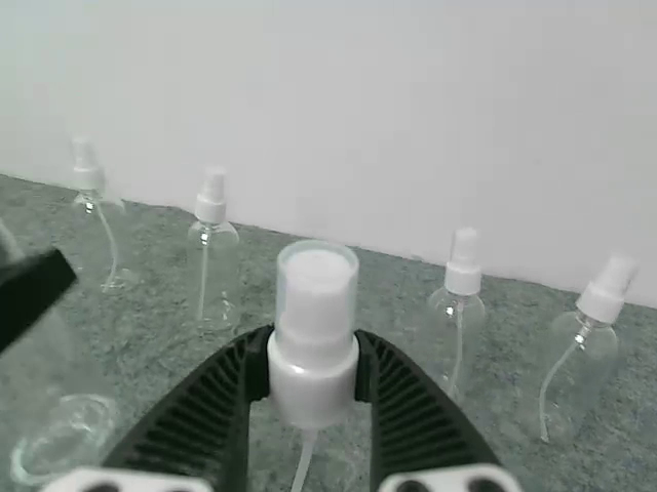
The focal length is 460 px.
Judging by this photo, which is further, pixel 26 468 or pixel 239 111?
pixel 239 111

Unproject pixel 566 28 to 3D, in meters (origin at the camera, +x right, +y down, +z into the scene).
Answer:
(0.179, -0.160, 0.345)

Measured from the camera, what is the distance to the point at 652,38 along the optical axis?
0.333 metres

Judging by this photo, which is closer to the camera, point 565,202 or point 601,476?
point 601,476

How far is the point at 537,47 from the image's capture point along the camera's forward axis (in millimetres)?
357

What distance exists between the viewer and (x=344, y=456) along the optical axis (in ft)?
0.942

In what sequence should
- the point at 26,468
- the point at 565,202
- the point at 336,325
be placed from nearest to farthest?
the point at 336,325
the point at 26,468
the point at 565,202

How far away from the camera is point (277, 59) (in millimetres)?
420

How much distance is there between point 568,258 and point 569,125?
0.415 ft

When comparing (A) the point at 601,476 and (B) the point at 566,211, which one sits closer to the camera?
(A) the point at 601,476

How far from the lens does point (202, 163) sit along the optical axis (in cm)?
50.1

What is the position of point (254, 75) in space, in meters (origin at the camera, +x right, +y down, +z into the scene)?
(-0.066, -0.157, 0.435)

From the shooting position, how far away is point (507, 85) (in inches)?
14.85

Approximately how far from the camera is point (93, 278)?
0.421m

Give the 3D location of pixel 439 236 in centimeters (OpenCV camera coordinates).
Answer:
(11.5, -0.7, 46.4)

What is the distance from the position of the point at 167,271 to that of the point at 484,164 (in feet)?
0.999

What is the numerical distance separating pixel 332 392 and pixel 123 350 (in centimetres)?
29.2

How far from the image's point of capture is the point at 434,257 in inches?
18.80

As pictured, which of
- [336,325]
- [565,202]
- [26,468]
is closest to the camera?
[336,325]

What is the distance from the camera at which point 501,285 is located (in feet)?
1.397

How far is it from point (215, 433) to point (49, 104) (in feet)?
1.793

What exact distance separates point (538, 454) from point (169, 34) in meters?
0.453

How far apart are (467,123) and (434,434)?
0.358 m
